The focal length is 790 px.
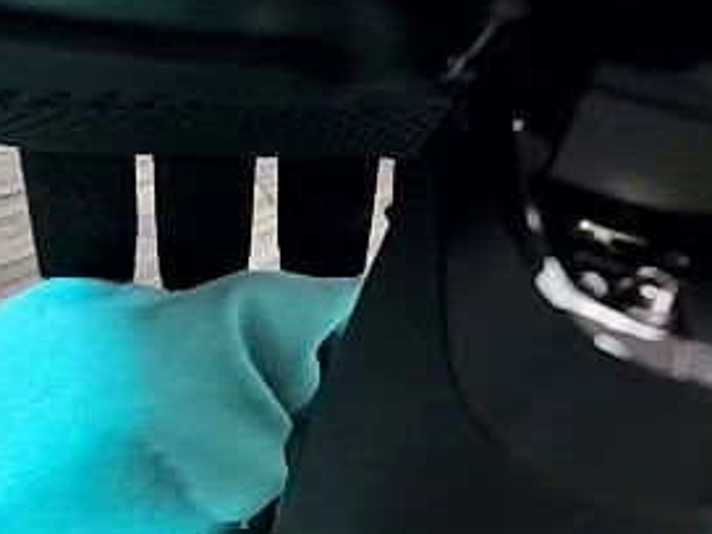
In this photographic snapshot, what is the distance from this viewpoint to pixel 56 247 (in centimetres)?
11.1

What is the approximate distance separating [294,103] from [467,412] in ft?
0.099

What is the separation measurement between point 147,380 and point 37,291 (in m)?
0.025

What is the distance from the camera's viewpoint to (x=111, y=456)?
8.9 centimetres

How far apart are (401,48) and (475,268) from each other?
1.7 centimetres

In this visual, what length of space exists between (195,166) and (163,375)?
29mm

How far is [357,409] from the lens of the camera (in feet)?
0.210

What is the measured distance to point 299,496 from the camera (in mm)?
73

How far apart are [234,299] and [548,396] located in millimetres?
55

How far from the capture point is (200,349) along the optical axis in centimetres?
9.6

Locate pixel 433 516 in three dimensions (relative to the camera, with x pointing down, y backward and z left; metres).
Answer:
(0.019, -0.061, -0.006)

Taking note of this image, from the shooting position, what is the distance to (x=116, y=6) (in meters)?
0.052

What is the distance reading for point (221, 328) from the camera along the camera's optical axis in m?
0.097

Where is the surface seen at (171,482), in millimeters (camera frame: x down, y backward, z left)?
(25, -89, 21)

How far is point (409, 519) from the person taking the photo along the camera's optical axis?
0.204 ft

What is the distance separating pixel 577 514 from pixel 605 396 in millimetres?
10

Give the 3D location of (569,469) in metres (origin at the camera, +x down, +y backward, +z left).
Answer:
(0.014, -0.055, -0.014)

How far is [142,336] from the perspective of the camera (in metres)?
0.097
